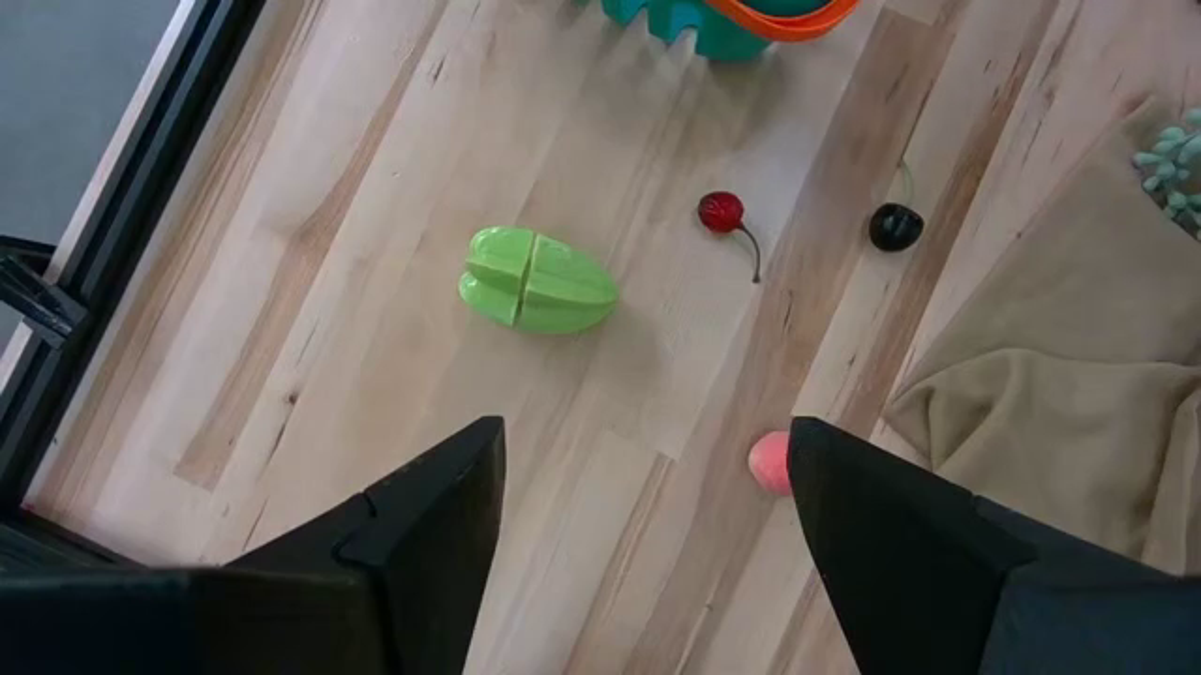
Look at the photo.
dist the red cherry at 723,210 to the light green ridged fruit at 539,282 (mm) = 104
